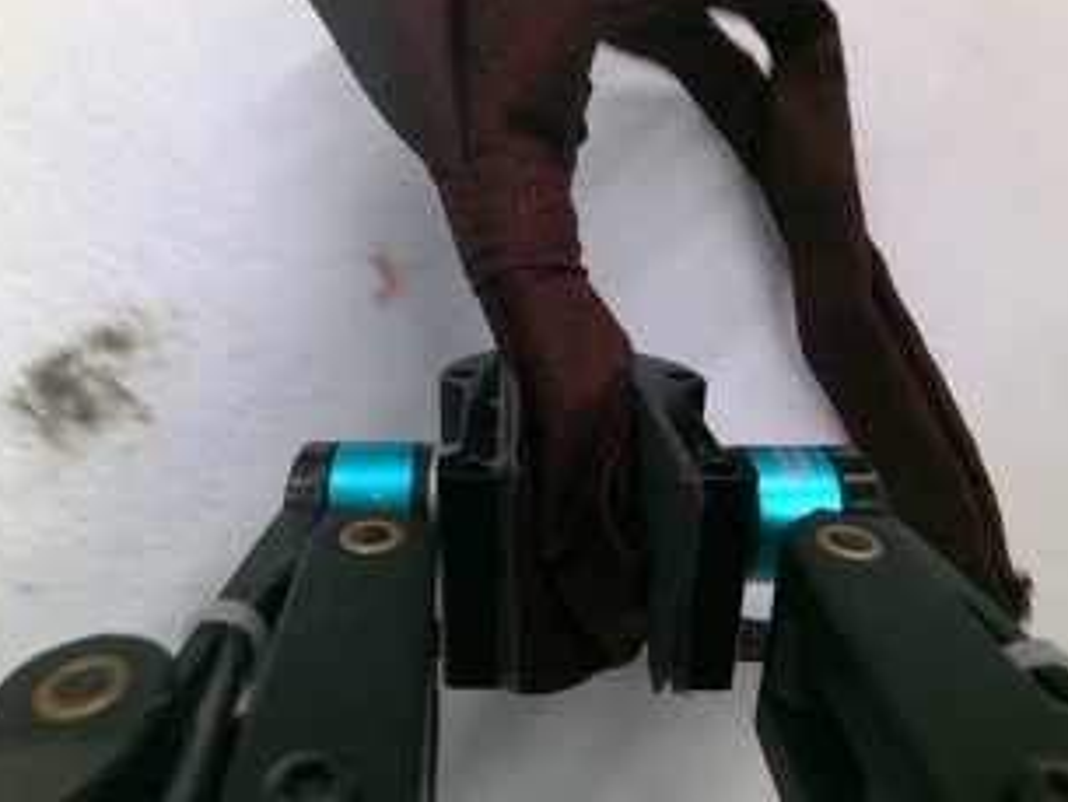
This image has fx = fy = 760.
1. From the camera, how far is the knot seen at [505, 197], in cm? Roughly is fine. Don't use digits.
Nine centimetres
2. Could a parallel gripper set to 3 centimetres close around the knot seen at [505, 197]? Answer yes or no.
Yes
